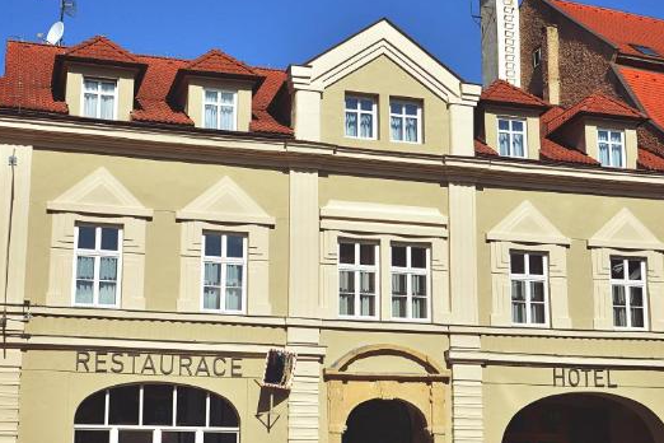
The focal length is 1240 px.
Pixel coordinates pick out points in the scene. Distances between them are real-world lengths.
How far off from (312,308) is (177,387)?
3.66 meters

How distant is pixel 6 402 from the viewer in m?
27.1

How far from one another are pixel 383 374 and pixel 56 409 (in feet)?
25.1

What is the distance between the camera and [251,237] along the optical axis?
29.4 m

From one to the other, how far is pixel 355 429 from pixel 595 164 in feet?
31.0

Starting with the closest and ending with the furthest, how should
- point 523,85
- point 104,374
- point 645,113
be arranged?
point 104,374, point 645,113, point 523,85

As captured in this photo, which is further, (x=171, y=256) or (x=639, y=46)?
(x=639, y=46)

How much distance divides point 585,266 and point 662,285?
225 cm

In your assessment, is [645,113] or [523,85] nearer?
[645,113]

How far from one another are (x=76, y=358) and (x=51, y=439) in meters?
1.85

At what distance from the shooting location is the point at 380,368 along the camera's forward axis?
29714mm

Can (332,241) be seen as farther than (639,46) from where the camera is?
No

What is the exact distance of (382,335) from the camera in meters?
29.9

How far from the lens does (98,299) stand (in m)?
28.3

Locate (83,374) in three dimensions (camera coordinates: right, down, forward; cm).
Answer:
(-553, 341, 2767)

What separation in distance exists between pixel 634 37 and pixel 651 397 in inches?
570

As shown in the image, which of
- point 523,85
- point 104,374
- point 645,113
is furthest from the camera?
point 523,85

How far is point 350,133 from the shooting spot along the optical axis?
31144 mm

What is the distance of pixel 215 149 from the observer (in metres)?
29.6

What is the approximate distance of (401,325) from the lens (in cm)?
2999

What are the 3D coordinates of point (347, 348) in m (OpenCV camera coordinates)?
(0.38, 3.03, 29.54)

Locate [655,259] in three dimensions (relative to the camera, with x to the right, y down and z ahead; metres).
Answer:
(8.63, 1.00, 32.62)

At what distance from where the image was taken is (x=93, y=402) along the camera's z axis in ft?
91.9
